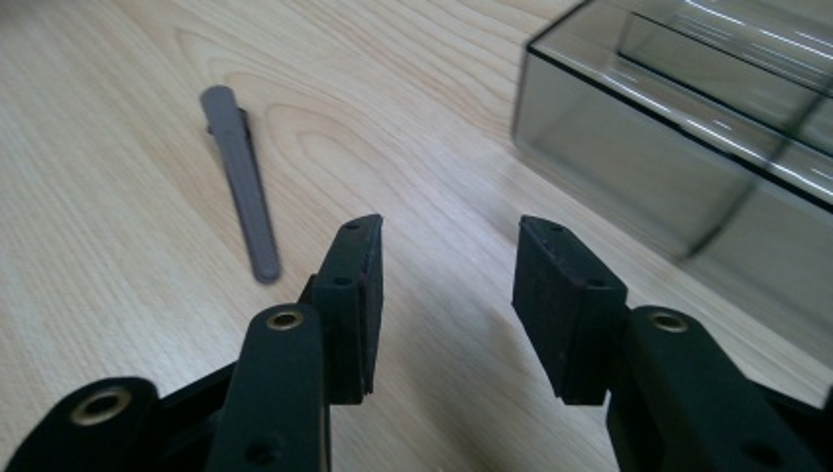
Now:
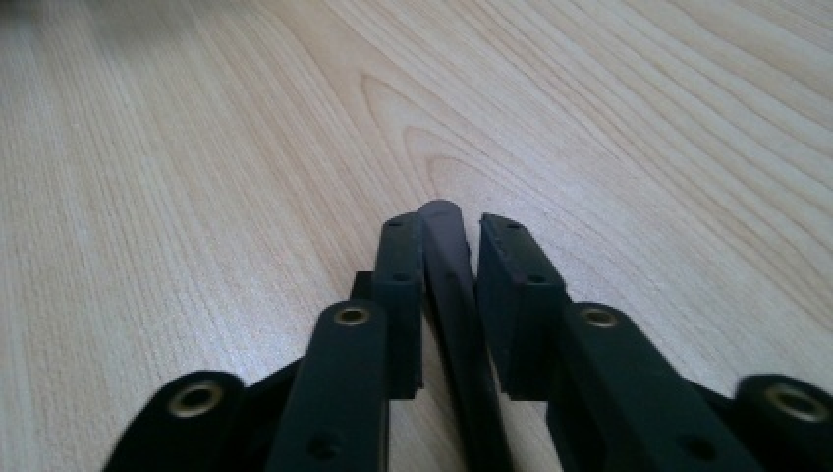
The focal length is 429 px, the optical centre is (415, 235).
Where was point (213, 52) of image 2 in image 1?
[51, 29]
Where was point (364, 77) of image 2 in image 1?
[178, 31]
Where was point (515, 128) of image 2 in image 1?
[289, 47]
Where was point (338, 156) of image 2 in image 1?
[158, 84]
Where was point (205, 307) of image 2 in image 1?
[54, 192]
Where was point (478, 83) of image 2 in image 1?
[264, 23]
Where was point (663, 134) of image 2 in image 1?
[390, 36]
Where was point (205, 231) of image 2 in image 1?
[52, 147]
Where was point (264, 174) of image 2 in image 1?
[99, 104]
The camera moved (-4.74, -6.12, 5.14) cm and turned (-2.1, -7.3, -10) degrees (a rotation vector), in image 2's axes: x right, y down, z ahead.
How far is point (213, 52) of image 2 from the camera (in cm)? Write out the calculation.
In image 1: (51, 29)
Lens distortion: small
With the camera's turn undone = (51, 29) rotated by (2.1, 7.3, 10) degrees = (168, -24)
Disparity in y = -24 - 52 = -76 px
Pixels from centre = -24 - 235 = -259 px
Depth = (focal length * move down - pixels from centre * move ahead) / disparity = (429 * (-6.12) - (-259) * 5.14) / (-76) = (-2625.48 - (-1331.26)) / (-76) = -1294.22 / (-76) = 17.0 cm
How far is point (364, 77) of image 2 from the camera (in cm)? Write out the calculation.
In image 1: (178, 31)
Lens distortion: small
With the camera's turn undone = (178, 31) rotated by (2.1, 7.3, 10) degrees = (279, -9)
Disparity in y = -9 - 77 = -86 px
Pixels from centre = -9 - 235 = -244 px
Depth = (focal length * move down - pixels from centre * move ahead) / disparity = (429 * (-6.12) - (-244) * 5.14) / (-86) = (-2625.48 - (-1254.16)) / (-86) = -1371.32 / (-86) = 15.9 cm
